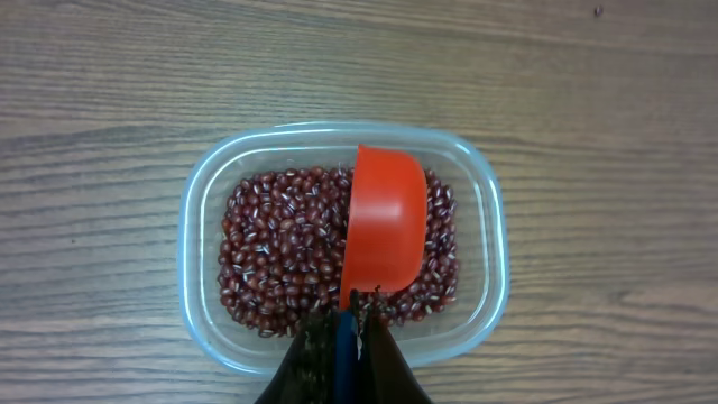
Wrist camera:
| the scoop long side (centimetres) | 5.3 |
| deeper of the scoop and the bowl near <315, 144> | bowl |
